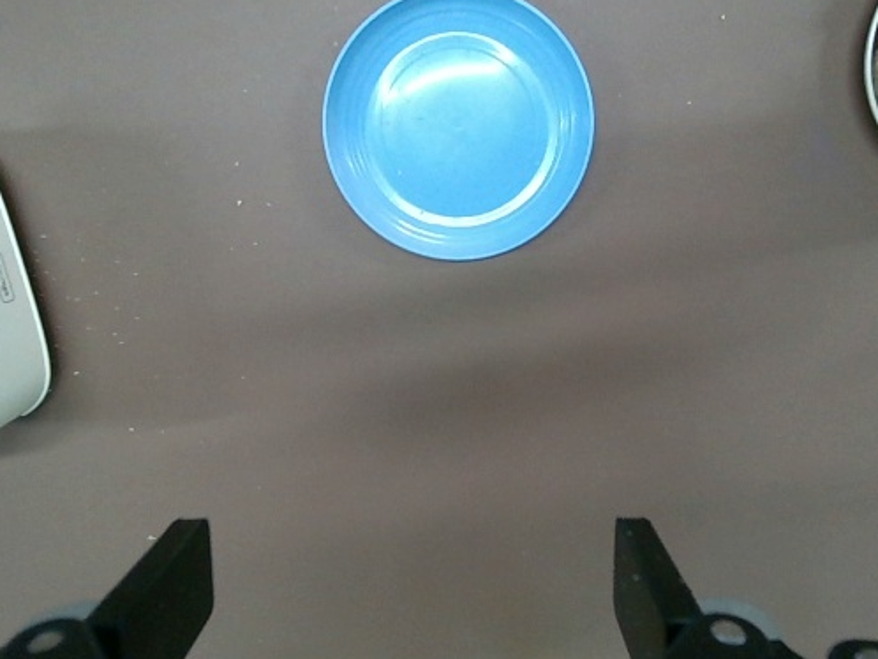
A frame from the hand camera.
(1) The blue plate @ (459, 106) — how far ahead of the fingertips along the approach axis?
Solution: 36.2 centimeters from the fingertips.
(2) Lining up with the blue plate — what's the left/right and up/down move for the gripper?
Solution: That's 1.0 centimeters right and 15.6 centimeters up.
